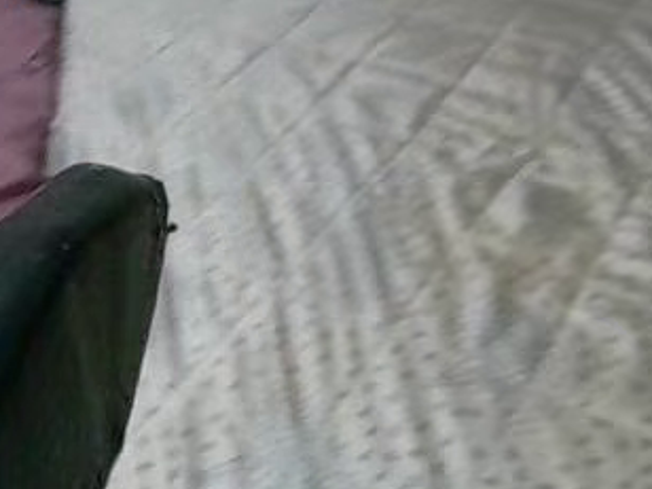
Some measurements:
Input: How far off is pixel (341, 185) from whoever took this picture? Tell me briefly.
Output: The camera is separated from pixel (341, 185) by 66.4 cm.
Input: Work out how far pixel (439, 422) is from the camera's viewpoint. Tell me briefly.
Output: The estimated depth of pixel (439, 422) from the camera is 50.8 cm.
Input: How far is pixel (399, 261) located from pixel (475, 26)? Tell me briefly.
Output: The Euclidean distance from pixel (399, 261) to pixel (475, 26) measures 32.8 cm.
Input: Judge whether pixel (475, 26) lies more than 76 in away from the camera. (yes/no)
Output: No.
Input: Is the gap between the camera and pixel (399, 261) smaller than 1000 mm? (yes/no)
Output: Yes.
